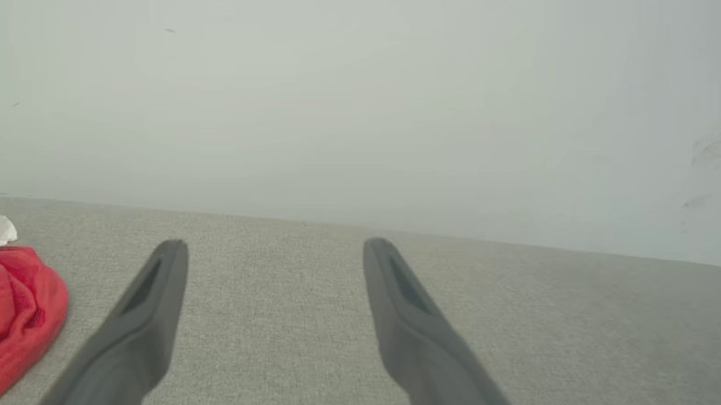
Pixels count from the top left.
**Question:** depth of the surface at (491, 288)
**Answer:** 41.7 centimetres.

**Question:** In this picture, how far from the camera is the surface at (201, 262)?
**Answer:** 36.1 centimetres.

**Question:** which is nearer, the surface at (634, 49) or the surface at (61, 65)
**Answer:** The surface at (61, 65).

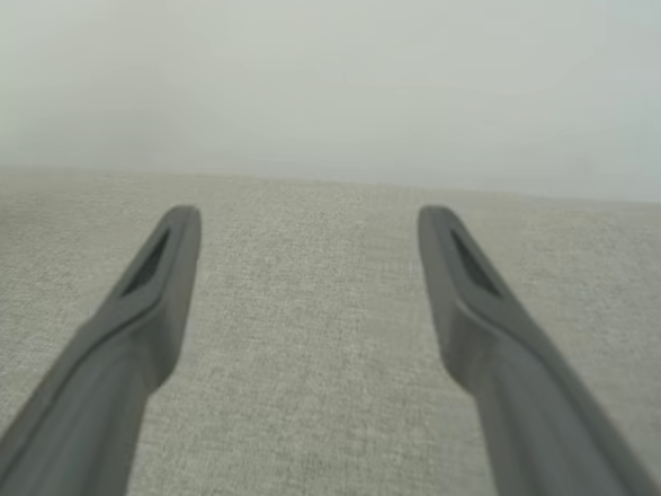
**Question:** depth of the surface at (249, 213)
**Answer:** 36.0 centimetres.

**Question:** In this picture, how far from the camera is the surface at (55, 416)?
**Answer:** 6.8 centimetres.

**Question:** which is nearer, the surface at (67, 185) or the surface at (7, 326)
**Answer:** The surface at (7, 326).

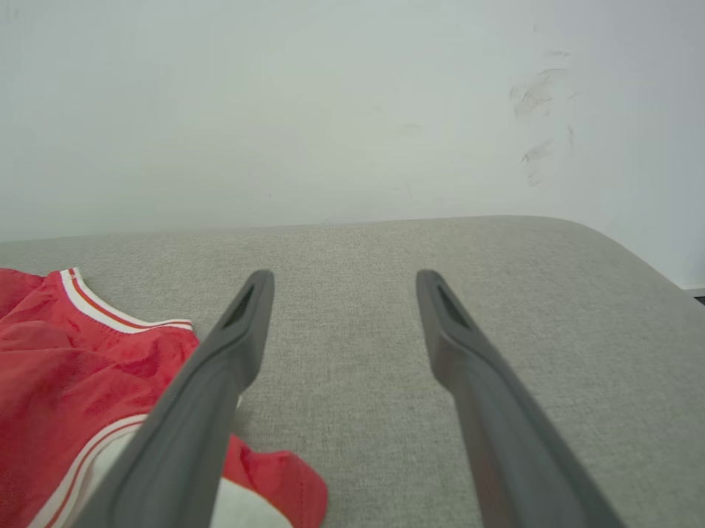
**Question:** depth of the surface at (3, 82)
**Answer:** 48.0 centimetres.

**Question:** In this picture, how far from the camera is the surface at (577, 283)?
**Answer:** 31.2 centimetres.

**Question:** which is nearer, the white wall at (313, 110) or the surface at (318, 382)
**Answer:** The surface at (318, 382).

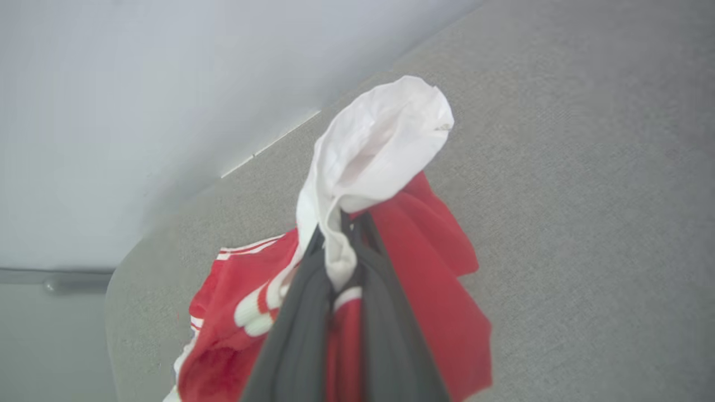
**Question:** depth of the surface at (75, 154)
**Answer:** 40.2 centimetres.

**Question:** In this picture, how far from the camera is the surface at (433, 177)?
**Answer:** 29.1 centimetres.

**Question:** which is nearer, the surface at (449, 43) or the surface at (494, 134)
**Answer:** The surface at (494, 134).

